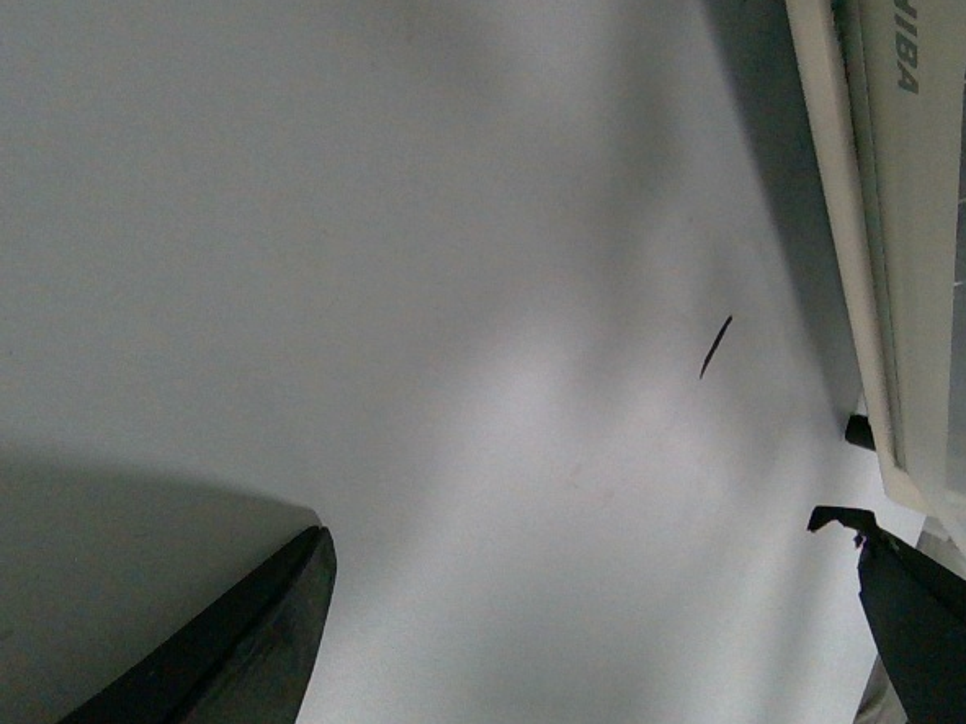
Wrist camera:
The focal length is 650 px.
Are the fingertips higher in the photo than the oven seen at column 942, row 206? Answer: No.
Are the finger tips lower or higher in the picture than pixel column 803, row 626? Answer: Higher.
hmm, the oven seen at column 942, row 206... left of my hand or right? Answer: Right.
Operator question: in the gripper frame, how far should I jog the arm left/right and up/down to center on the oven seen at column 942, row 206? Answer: Right: 0.088 meters, up: 0.033 meters.
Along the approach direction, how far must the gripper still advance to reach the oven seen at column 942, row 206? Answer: Approximately 0.073 meters.
